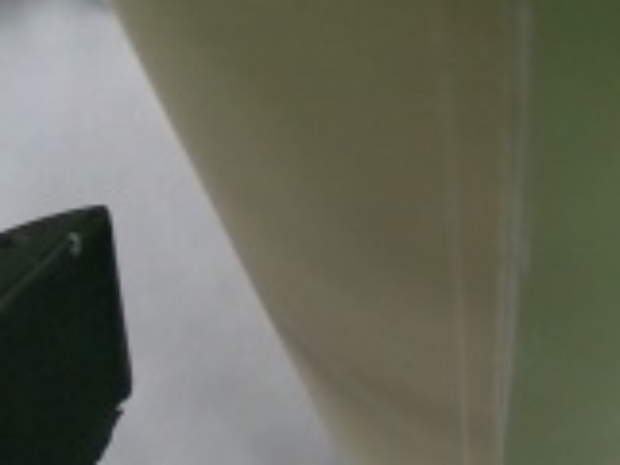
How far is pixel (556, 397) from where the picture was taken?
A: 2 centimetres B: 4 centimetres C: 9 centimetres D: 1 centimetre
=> C: 9 centimetres
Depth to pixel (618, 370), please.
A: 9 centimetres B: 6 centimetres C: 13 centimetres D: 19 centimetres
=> A: 9 centimetres
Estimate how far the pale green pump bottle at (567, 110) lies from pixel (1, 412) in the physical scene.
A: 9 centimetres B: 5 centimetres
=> B: 5 centimetres
